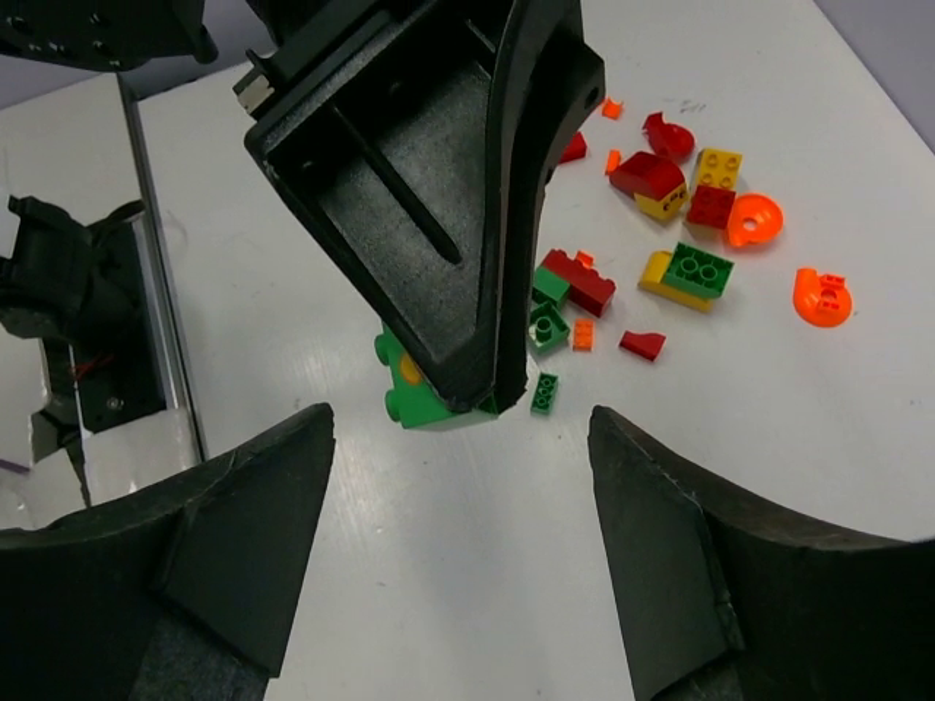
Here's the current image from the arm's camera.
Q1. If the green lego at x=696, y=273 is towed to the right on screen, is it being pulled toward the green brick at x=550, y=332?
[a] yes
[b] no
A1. [b]

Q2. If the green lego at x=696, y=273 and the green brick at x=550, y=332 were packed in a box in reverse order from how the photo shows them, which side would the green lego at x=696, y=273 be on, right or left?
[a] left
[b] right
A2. [a]

